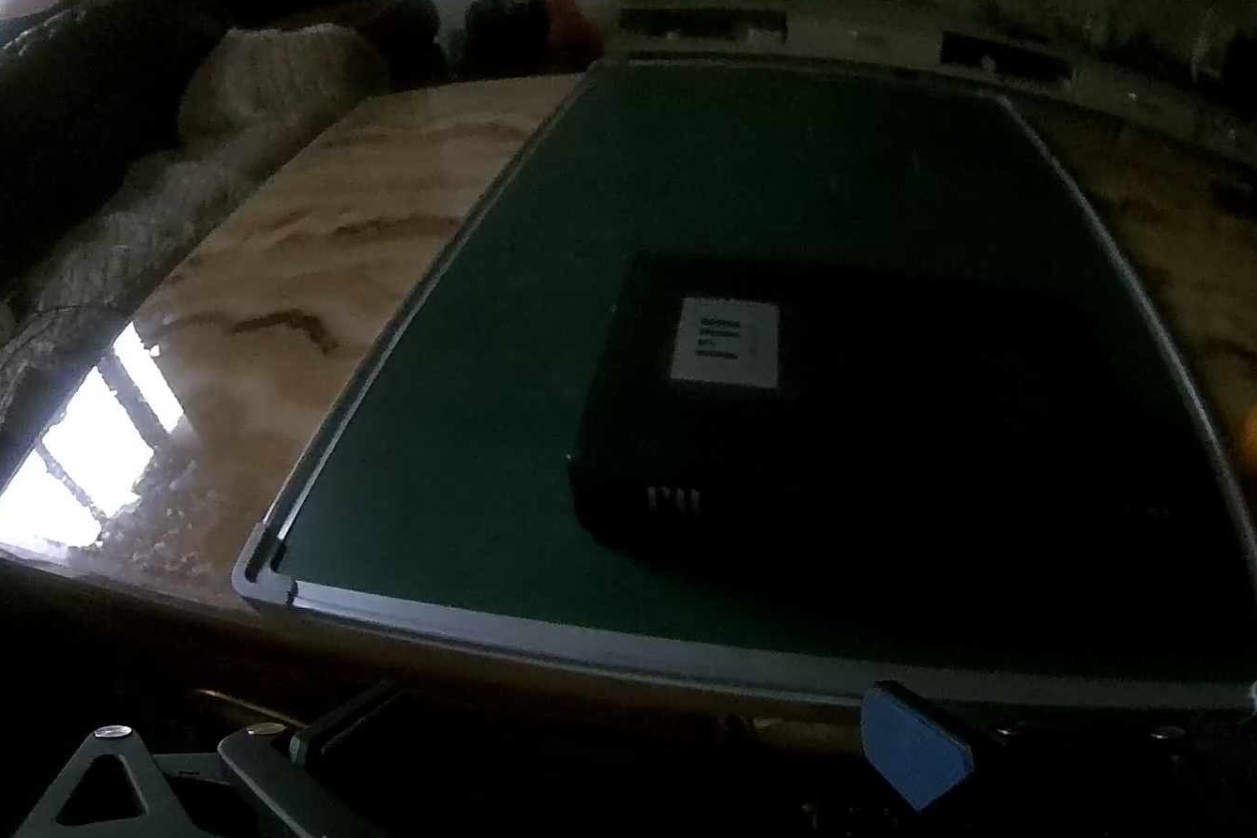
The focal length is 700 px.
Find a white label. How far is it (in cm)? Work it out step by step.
Location: (726, 340)
Endpoints: (677, 337), (778, 346)
Size in pixels = √((778 - 677)² + (346 - 337)²) = 101 px
Real size ≈ 4.9 cm
Distance = focal length × real size / size in pixels = 700 × 4.9 / 101 = 34.0 cm
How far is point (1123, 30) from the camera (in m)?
1.34
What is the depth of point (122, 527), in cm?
37.7
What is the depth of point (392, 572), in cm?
32.9
